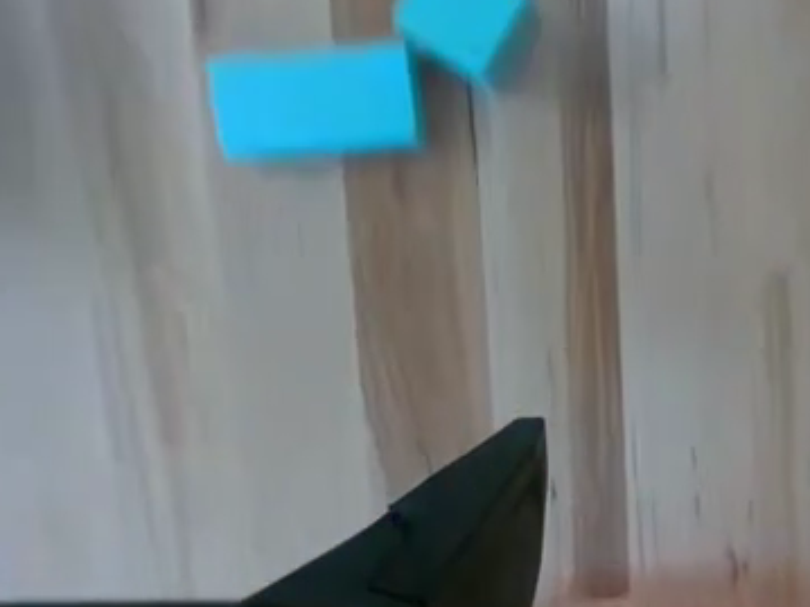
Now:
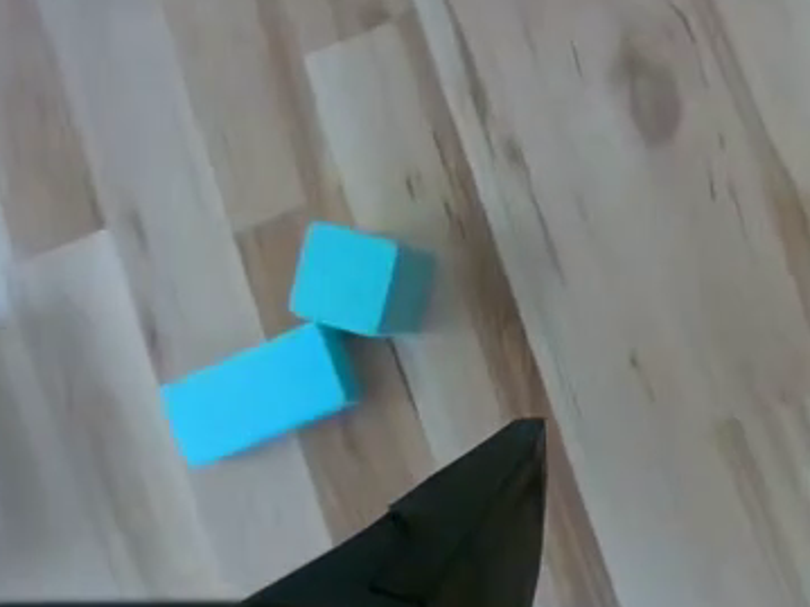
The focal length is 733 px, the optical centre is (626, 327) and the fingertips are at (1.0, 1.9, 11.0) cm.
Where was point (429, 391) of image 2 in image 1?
[496, 156]
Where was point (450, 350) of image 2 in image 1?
[528, 120]
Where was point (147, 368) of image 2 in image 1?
[186, 25]
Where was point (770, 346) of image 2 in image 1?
out of view
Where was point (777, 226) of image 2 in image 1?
out of view
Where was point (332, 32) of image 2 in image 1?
out of view
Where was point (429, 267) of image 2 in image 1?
[537, 28]
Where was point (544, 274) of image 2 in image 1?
[647, 72]
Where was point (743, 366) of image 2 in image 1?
[808, 226]
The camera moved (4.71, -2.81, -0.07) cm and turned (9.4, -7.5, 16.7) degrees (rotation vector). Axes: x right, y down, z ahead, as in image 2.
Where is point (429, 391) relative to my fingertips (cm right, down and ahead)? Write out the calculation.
In image 1: (496, 156)
Lens distortion: small
Corrected for the turn = (496, 156) rotated by (-9.4, 7.5, -16.7) degrees = (569, 308)
Parallax in x = 569 - 429 = 140 px
Pixels from centre = 569 - 626 = -57 px
Depth = (focal length * move right - pixels from centre * move ahead) / parallax = (733 * 4.71 - (-57) * (-0.07)) / 140 = (3452.43 - 3.99) / 140 = 3448.44 / 140 = 24.6 cm
Right of the camera = (x - centre x) * depth / focal length = (429 - 626) * 24.6 / 733 = -6.6 cm
Down from the camera = (y - centre y) * depth / focal length = (391 - 327) * 24.6 / 733 = 2.1 cm
From the fingertips = (right, down, depth) - fingertips = (-6.6, 2.1, 24.6) - (1.0, 1.9, 11.0) = (-7.6, 0.2, 13.6) cm
Would the fingertips close on that exact spot? no
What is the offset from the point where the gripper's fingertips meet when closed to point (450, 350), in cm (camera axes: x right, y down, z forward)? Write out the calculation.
In image 1: (528, 120)
Lens distortion: small
Corrected for the turn = (528, 120) rotated by (-9.4, 7.5, -16.7) degrees = (589, 267)
Parallax in x = 589 - 450 = 139 px
Pixels from centre = 589 - 626 = -37 px
Depth = (focal length * move right - pixels from centre * move ahead) / parallax = (733 * 4.71 - (-37) * (-0.07)) / 139 = (3452.43 - 2.59) / 139 = 3449.84 / 139 = 24.8 cm
Right of the camera = (x - centre x) * depth / focal length = (450 - 626) * 24.8 / 733 = -6.0 cm
Down from the camera = (y - centre y) * depth / focal length = (350 - 327) * 24.8 / 733 = 0.8 cm
From the fingertips = (right, down, depth) - fingertips = (-6.0, 0.8, 24.8) - (1.0, 1.9, 11.0) = (-7.0, -1.1, 13.8) cm
Would the fingertips close on that exact spot? no
